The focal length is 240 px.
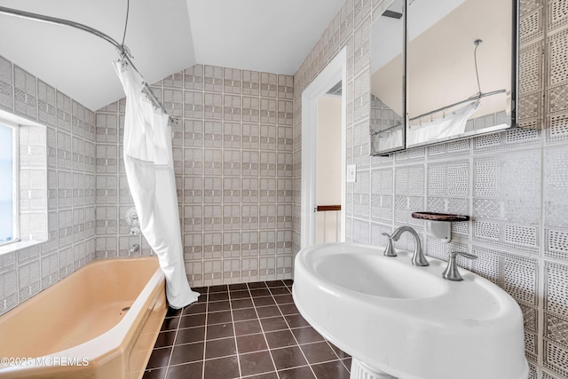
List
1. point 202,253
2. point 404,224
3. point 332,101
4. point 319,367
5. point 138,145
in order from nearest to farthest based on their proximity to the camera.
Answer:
point 404,224, point 319,367, point 138,145, point 202,253, point 332,101

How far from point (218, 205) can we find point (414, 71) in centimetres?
213

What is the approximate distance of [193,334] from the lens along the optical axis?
1.77 meters

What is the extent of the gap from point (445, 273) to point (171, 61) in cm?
261

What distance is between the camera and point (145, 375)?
138cm

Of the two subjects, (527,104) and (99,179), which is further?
(99,179)

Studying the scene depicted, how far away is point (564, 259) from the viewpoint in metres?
0.60

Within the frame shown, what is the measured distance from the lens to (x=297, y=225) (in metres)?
2.62

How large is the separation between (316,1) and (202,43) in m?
1.08

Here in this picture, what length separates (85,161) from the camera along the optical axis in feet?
6.98

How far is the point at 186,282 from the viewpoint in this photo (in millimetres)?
2271

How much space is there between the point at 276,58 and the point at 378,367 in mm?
2586

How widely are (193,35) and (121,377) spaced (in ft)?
7.75

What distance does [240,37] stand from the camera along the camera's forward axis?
210 cm

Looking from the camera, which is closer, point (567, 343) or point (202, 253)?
point (567, 343)

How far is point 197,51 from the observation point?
90.4 inches

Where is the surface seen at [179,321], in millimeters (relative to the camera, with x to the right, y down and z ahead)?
(-846, 1073, 1939)

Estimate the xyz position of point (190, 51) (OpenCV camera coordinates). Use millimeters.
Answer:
(-880, -1301, 2246)

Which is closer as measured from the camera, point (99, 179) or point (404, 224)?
point (404, 224)

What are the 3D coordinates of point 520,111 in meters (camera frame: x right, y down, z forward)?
(0.66, -0.22, 0.67)

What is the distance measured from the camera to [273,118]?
275 centimetres

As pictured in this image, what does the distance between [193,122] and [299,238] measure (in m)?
1.66

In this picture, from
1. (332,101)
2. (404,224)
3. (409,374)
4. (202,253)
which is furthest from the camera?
(332,101)
